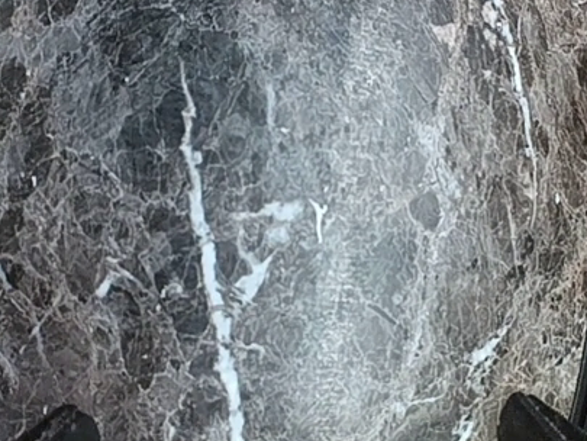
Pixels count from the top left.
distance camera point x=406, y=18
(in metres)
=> 0.21
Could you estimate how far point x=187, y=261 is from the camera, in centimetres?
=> 18
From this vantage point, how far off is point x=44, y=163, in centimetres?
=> 16
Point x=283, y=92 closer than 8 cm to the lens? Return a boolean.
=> false
